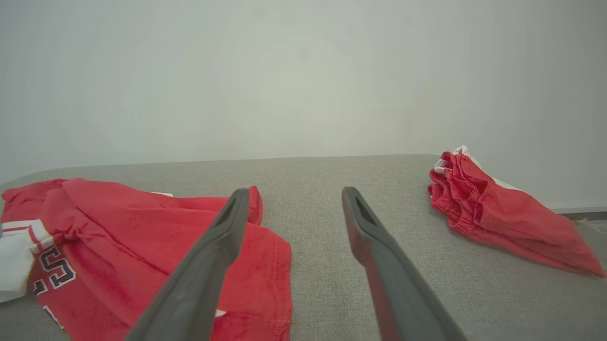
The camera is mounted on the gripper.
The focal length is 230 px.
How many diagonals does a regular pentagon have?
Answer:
A regular pentagon has five diagonals.
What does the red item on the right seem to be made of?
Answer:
Soft fabric
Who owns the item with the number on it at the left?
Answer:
I can't tell who owns it from the photo.
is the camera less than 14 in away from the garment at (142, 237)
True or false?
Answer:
True
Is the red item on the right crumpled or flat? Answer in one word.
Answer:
Crumpled
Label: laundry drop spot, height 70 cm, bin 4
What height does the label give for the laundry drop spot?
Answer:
The label gives a height of 70 cm.
